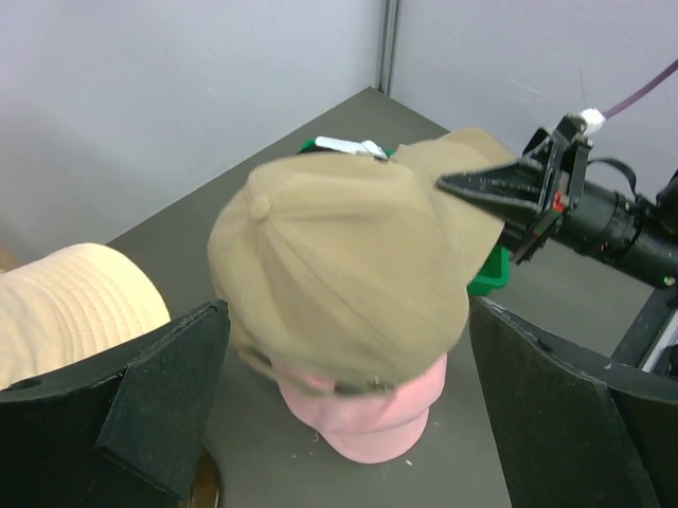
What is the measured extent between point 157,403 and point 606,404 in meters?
0.092

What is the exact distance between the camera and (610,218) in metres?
0.325

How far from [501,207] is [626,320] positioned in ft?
1.509

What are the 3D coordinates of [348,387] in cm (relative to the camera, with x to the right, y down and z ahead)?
(0.3, 9.3, 28.8)

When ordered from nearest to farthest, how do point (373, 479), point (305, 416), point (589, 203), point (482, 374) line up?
point (482, 374) → point (589, 203) → point (305, 416) → point (373, 479)

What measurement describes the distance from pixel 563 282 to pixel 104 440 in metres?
0.715

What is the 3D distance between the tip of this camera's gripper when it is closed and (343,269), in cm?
9.6

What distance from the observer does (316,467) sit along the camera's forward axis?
0.510 meters

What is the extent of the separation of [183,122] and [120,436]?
26.99 inches

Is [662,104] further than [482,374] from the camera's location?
Yes

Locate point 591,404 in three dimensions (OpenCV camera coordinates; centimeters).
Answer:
(4.4, 2.7, 7.3)

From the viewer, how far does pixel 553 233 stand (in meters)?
0.322

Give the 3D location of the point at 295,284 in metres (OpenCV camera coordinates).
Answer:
(-0.029, 0.017, 0.244)

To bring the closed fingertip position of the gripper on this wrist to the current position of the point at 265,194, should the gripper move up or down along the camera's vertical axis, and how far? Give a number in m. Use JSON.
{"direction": "up", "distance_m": 0.056}

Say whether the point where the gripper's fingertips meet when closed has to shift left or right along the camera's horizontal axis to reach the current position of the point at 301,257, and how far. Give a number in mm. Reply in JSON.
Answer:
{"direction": "left", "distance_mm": 26}

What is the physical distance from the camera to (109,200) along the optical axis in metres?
0.664

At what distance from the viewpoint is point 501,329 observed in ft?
0.385

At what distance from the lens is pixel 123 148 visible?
62.8 cm

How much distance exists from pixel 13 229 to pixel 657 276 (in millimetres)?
765

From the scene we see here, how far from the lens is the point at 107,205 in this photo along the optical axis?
2.184 feet

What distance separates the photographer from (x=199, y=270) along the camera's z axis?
2.221ft

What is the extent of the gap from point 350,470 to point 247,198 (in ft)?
1.292

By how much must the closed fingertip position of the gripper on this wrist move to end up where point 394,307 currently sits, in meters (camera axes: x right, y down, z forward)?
(0.029, 0.012, 0.099)

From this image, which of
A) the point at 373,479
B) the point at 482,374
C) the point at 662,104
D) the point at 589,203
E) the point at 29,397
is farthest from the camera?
the point at 662,104

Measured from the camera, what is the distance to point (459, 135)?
678 millimetres

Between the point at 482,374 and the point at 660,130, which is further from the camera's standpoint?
the point at 660,130

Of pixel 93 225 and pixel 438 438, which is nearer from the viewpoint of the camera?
pixel 438 438
